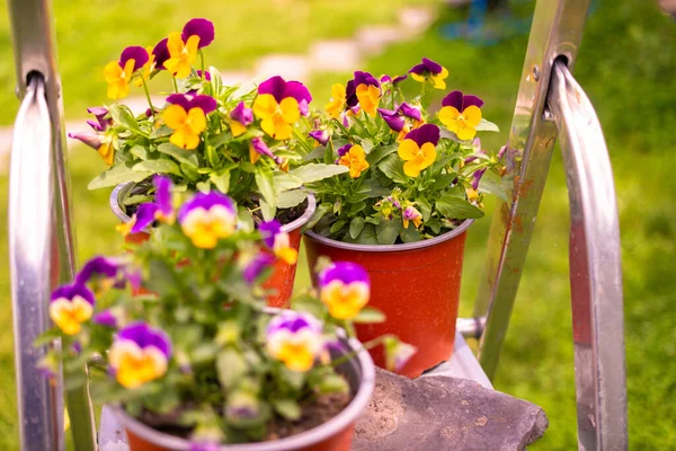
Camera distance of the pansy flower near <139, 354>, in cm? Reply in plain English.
Along the camera's viewing axis, the pansy flower near <139, 354> is 57.8 cm out.
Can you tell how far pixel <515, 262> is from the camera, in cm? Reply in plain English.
Measured from the camera, pixel <515, 262> is 88.3 cm away.
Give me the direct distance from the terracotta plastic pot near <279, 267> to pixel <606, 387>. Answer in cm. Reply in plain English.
From the terracotta plastic pot near <279, 267> to pixel <606, 387> it is 21.3 cm.
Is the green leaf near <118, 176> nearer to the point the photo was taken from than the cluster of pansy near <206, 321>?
No.
